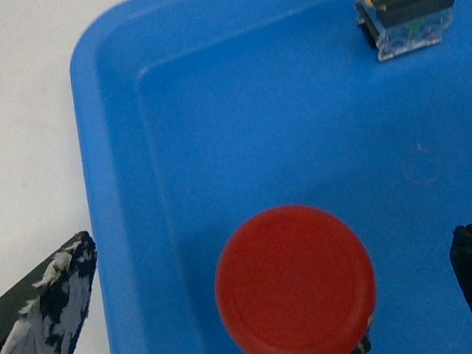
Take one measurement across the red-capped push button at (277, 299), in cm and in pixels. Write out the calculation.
Actual span ≈ 3.7 cm
Edge pixels: (223, 325), (370, 258)
Span in the image = √((370 − 223)² + (325 − 258)²) = 162 px
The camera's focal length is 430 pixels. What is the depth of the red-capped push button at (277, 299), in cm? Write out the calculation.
Distance from the camera = focal length × actual span / span in the image = 430 × 3.7 / 162 = 9.8 cm
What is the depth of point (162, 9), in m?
0.219
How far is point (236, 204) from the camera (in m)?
0.190
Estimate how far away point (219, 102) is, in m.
0.217
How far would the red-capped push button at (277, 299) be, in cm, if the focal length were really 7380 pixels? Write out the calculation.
Distance from the camera = focal length × actual span / span in the image = 7380 × 3.7 / 162 = 168.6 cm
